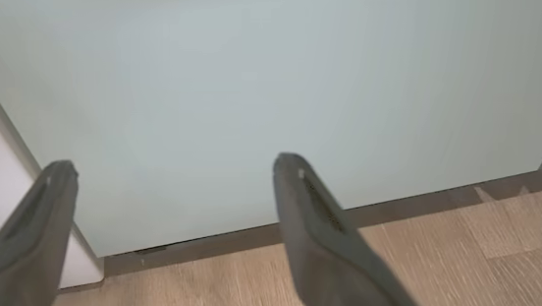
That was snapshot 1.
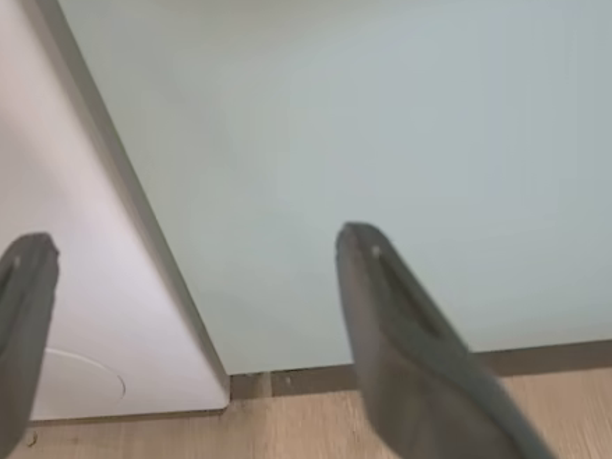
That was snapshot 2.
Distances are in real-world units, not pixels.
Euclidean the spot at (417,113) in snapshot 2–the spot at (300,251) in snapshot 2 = 9 cm.
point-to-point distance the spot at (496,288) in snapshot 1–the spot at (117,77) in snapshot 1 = 42 cm.
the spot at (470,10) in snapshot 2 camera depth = 21 cm.
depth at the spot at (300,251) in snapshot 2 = 31 cm.
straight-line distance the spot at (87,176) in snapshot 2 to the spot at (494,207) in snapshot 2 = 17 cm.
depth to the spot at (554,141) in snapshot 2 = 27 cm.
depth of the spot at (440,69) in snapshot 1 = 35 cm.
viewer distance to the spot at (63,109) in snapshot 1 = 28 cm.
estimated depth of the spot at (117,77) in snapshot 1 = 28 cm.
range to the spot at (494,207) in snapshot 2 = 30 cm.
